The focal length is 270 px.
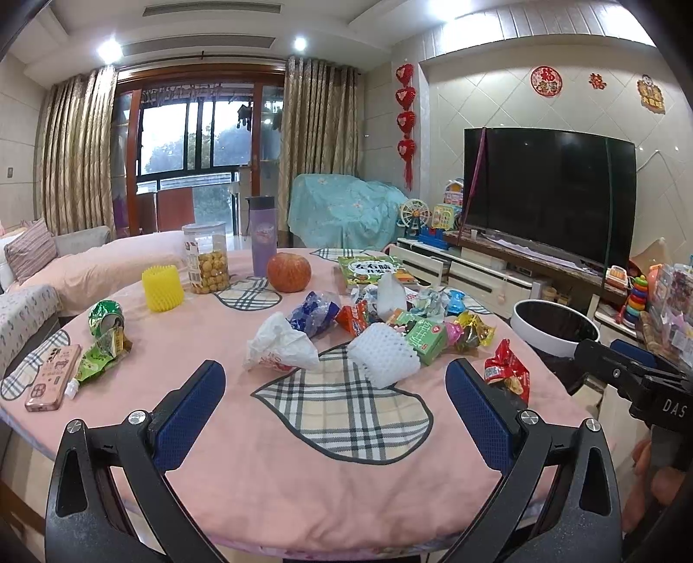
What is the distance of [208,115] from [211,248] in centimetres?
391.5

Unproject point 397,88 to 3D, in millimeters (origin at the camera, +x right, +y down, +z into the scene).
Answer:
(610, -1863, 1984)

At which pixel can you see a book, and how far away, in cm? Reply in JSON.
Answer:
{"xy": [374, 269], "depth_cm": 61.5}

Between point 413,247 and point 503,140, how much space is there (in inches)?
41.26

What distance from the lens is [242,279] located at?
0.611 m

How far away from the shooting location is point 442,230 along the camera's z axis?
176.8 cm

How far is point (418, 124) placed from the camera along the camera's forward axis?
1.931m

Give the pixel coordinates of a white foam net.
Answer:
[383,359]

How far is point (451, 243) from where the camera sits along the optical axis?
1.702 meters

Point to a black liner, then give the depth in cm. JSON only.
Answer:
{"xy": [556, 325], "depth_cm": 43.1}

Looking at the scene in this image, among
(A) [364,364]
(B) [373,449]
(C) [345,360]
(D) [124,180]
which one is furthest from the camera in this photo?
(D) [124,180]

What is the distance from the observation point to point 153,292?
414mm

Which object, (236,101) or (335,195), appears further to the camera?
(236,101)

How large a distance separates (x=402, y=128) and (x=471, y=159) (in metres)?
0.848

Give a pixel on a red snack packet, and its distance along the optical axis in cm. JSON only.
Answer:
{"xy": [508, 373], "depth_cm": 23.4}

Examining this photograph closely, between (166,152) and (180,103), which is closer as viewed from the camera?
(180,103)

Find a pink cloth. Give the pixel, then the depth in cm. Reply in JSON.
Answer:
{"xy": [282, 459], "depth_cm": 19.1}

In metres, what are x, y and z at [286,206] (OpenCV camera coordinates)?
(-0.471, -0.790, 2.603)

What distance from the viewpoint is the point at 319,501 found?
6.05 inches

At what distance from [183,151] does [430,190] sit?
11.256ft

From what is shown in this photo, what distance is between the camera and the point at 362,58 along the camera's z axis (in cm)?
211.0

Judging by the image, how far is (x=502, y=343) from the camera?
27.5cm

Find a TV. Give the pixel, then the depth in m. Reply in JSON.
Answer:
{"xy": [548, 195], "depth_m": 1.097}
